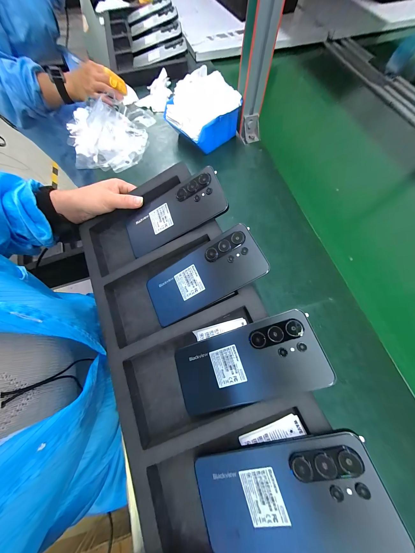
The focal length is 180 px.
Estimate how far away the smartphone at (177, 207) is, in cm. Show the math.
Edge pixels: (129, 239), (221, 187)
Actual size across the view ~ 16.3 cm
Size in the image = sqrt((221 - 129)**2 + (239 - 187)**2) = 106 px
Distance = focal length * actual size / size in the image = 180 * 16.3 / 106 = 27.7 cm
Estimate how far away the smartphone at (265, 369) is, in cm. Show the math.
Edge pixels: (179, 378), (321, 346)
Actual size across the view ~ 16.6 cm
Size in the image = sqrt((321 - 179)**2 + (378 - 346)**2) = 146 px
Distance = focal length * actual size / size in the image = 180 * 16.6 / 146 = 20.5 cm
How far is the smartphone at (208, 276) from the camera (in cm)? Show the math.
Edge pixels: (153, 307), (257, 245)
Actual size across the view ~ 16.5 cm
Size in the image = sqrt((257 - 153)**2 + (307 - 245)**2) = 121 px
Distance = focal length * actual size / size in the image = 180 * 16.5 / 121 = 24.5 cm
